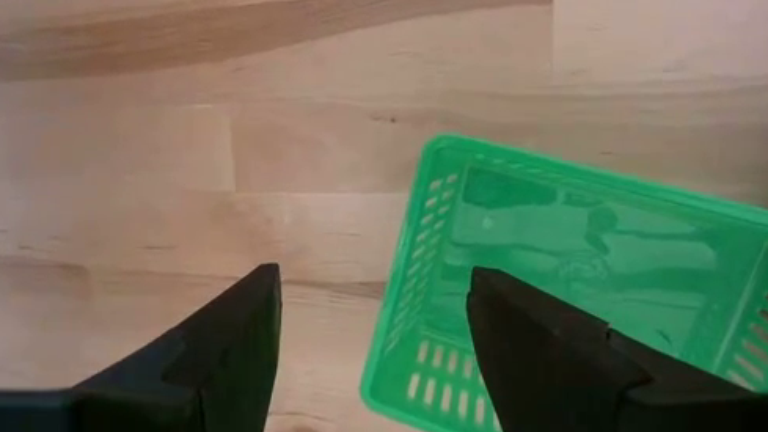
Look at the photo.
With 170 mm more along my pointing direction, would I still be short of the green basket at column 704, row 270? Answer yes or no.
=> no
Does the green basket appear on the left or right relative to the tool tip?
=> right
